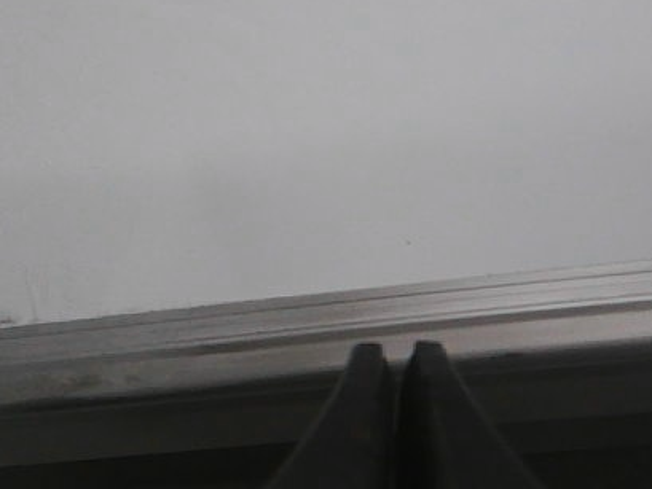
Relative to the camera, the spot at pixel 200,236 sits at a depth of 19.5 centimeters.
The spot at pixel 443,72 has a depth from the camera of 18.3 centimeters.
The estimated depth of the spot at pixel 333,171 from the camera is 18.8 centimeters.
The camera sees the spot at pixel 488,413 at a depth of 17.6 centimeters.
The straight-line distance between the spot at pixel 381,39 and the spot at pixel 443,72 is 1.8 centimeters.
